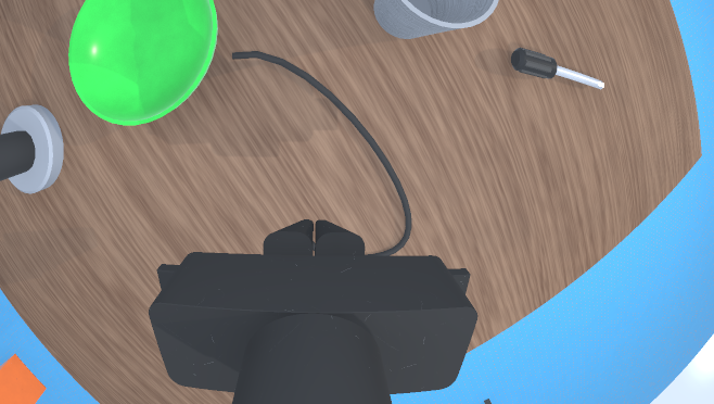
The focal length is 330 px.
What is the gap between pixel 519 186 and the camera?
11.86 inches

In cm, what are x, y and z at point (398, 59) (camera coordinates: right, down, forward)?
(3.6, -11.6, 25.5)

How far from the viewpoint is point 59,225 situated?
0.816 ft

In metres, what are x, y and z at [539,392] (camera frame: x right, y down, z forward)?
(1.302, 1.284, 1.822)

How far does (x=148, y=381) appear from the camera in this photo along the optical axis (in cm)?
31.6

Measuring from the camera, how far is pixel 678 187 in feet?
5.02

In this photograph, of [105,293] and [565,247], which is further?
[565,247]

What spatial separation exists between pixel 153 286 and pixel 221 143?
0.533 feet

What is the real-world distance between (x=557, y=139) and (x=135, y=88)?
0.39 meters

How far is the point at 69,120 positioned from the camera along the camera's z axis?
0.735ft

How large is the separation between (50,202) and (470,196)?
0.42 meters

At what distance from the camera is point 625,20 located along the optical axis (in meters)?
0.27

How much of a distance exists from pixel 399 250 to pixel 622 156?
0.30m

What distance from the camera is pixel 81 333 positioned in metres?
0.29

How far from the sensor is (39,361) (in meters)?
1.29

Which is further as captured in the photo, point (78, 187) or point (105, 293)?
point (105, 293)
